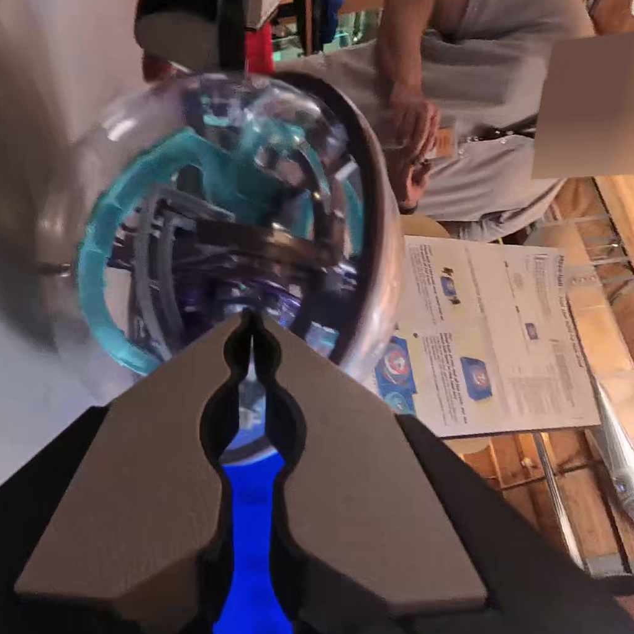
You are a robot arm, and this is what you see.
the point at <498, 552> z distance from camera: 7.0 cm
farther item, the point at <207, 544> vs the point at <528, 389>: the point at <528, 389>
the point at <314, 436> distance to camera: 8.9 cm
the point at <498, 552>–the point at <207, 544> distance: 4.0 cm
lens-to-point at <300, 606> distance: 7.3 cm
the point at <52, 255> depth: 17.4 cm
